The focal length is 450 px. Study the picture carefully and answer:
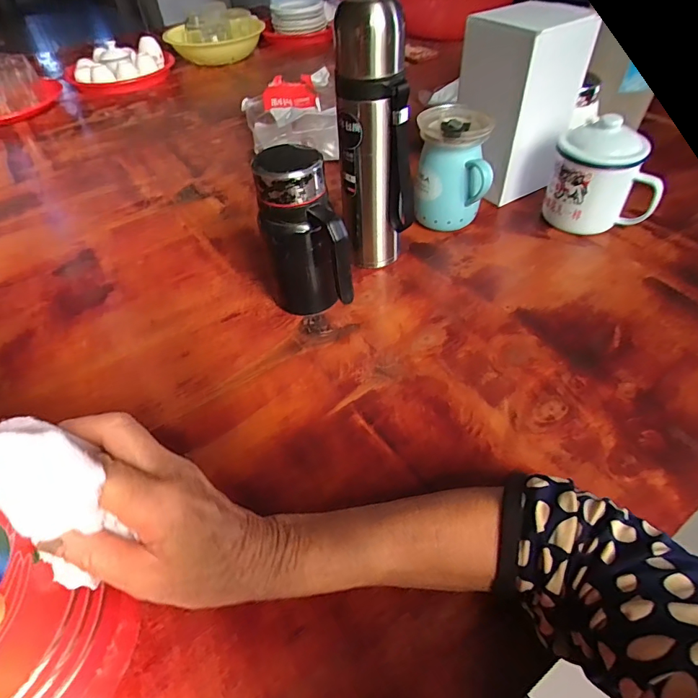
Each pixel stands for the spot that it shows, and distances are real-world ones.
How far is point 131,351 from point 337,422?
0.763 feet

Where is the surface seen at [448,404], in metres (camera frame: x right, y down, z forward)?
(0.087, 0.049, 0.395)

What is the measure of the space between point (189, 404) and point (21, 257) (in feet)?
1.210

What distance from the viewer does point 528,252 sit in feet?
1.753

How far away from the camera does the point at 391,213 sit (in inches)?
18.90

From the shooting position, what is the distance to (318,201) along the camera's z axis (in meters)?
0.403

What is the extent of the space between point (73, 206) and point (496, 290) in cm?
61.2

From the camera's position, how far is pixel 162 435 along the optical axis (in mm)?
386

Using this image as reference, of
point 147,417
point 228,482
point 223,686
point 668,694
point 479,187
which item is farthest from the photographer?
point 479,187

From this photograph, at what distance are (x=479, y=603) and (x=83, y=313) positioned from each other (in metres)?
0.485

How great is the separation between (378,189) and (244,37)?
0.943m

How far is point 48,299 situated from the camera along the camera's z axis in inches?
20.51

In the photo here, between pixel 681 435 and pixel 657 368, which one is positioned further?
pixel 657 368

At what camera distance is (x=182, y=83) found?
41.04 inches

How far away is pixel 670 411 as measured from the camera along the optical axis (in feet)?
1.247

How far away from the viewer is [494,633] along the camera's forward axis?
0.275 metres

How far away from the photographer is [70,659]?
0.236m

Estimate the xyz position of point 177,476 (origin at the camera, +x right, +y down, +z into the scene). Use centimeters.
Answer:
(-8.5, 6.4, 22.3)

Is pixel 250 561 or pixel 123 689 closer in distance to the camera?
pixel 250 561

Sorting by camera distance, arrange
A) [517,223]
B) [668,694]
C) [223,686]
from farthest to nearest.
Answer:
[517,223] → [223,686] → [668,694]

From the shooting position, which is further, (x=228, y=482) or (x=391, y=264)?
(x=391, y=264)

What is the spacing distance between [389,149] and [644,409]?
328 millimetres

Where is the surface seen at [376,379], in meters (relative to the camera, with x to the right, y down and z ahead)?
(0.025, 0.028, 0.416)
